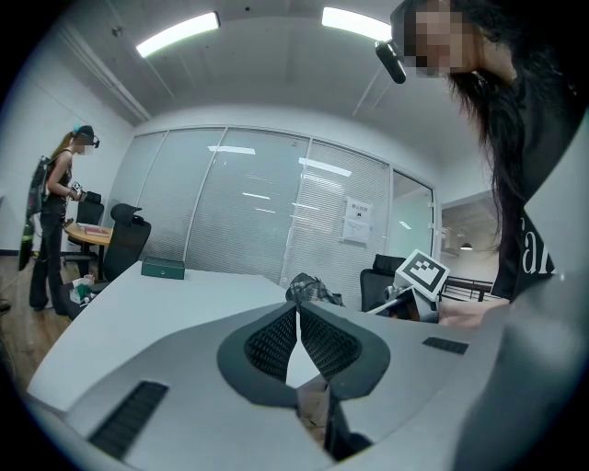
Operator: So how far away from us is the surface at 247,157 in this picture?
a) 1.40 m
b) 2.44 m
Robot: a
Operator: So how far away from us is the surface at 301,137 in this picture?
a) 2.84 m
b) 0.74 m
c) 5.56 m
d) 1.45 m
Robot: d
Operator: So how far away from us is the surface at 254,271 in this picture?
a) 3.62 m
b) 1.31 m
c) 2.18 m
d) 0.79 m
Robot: b
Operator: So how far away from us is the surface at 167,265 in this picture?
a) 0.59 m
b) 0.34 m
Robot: a
